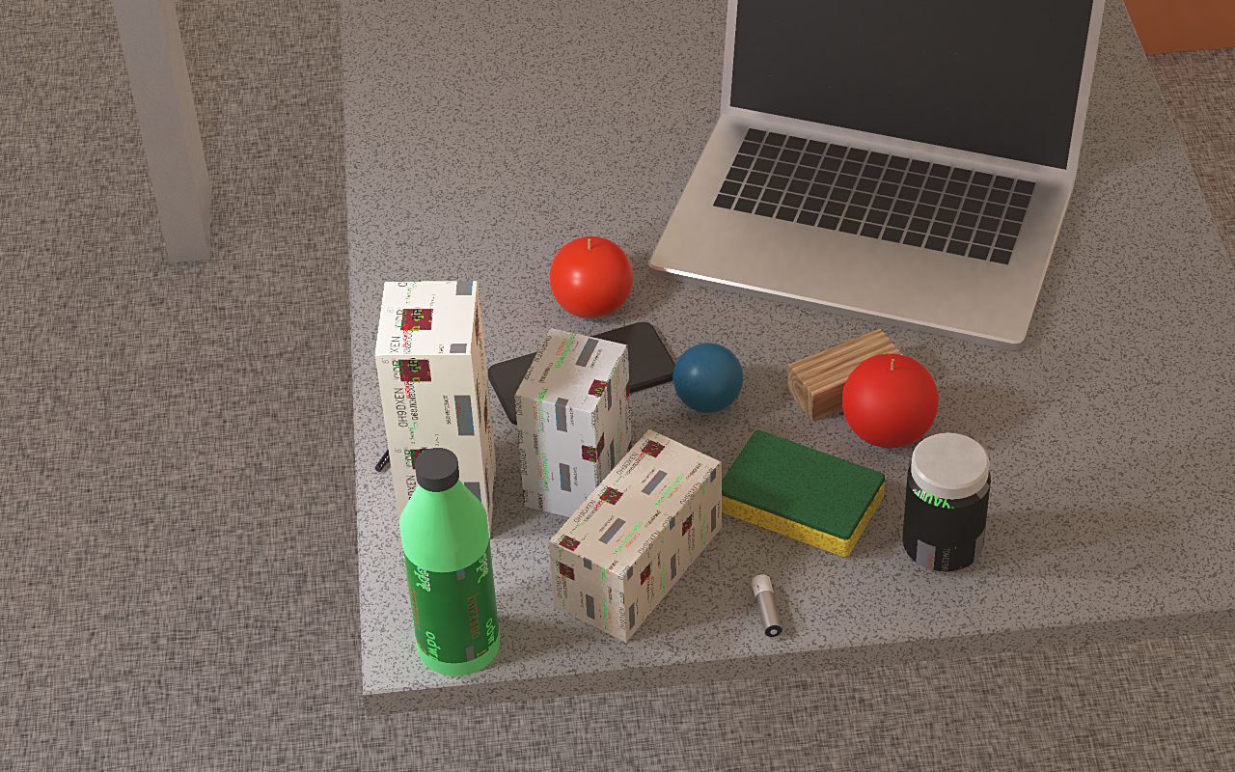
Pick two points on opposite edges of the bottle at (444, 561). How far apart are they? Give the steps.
Actual span: about 6.1 cm
Endpoints: (405, 566), (491, 556)
Span in the image = sqrt((491 - 405)^2 + (566 - 556)^2) = 87 px
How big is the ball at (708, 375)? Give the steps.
Actual span: about 5.6 cm
Endpoints: (708, 343), (708, 412)
Span in the image = 412 - 343 = 69 px
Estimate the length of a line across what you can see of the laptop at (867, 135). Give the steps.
Actual span: about 32.7 cm
Endpoints: (720, 105), (1074, 179)
Span in the image = sqrt((1074 - 720)^2 + (179 - 105)^2) = 362 px
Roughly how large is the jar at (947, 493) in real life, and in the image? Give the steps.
Actual span: about 10.7 cm
Endpoints: (941, 571), (952, 433)
Span in the image = sqrt((952 - 941)^2 + (571 - 433)^2) = 138 px
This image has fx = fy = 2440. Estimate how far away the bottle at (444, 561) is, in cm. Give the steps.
Depth = focal length * actual span / span in the image = 2440 * 6.1 / 87 = 171.1 cm
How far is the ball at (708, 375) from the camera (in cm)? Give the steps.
Depth = focal length * actual span / span in the image = 2440 * 5.6 / 69 = 198.0 cm
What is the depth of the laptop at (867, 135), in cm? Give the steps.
Depth = focal length * actual span / span in the image = 2440 * 32.7 / 362 = 220.4 cm
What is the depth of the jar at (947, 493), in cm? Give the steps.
Depth = focal length * actual span / span in the image = 2440 * 10.7 / 138 = 189.2 cm
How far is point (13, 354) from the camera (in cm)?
327.5
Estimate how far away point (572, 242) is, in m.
2.042
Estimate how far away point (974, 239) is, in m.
2.099
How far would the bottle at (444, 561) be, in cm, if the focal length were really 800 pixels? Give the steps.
Depth = focal length * actual span / span in the image = 800 * 6.1 / 87 = 56.1 cm
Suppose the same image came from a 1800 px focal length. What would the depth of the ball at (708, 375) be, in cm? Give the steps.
Depth = focal length * actual span / span in the image = 1800 * 5.6 / 69 = 146.1 cm
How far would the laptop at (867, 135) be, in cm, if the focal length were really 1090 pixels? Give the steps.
Depth = focal length * actual span / span in the image = 1090 * 32.7 / 362 = 98.5 cm
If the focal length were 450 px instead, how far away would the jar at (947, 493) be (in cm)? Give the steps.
Depth = focal length * actual span / span in the image = 450 * 10.7 / 138 = 34.9 cm
